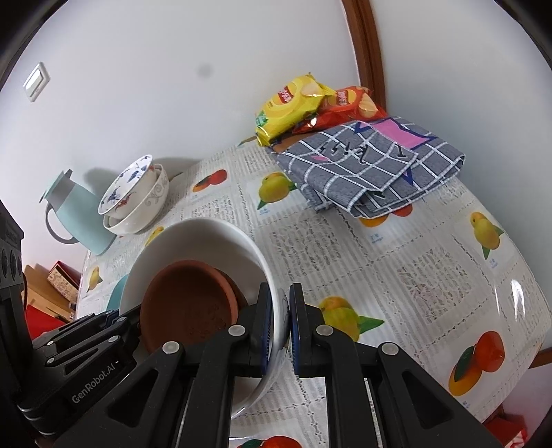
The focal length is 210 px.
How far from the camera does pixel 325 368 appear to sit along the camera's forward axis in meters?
0.065

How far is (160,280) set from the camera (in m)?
0.117

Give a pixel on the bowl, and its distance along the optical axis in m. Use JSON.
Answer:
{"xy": [193, 241], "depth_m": 0.138}

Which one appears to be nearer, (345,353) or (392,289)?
(345,353)

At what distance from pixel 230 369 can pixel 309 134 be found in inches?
17.48

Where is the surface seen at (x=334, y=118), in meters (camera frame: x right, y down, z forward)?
(0.107, -0.234, 0.369)

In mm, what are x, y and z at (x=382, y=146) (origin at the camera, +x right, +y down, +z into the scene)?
(165, -144, 295)

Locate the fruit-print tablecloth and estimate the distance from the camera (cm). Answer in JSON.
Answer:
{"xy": [397, 275], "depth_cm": 21.4}

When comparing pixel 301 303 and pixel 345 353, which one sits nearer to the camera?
pixel 345 353

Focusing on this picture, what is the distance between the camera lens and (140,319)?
4.10 inches

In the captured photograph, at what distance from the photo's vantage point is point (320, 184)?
255mm

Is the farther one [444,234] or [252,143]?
[252,143]

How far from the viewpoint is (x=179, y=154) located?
18.93 inches

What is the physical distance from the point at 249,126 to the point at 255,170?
0.586 ft

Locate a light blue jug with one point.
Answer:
(72,213)

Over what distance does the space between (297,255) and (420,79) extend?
1.602ft

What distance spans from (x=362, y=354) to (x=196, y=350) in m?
0.064

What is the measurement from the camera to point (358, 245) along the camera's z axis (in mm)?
251

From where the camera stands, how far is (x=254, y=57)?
1.198ft

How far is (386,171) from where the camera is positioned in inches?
10.44
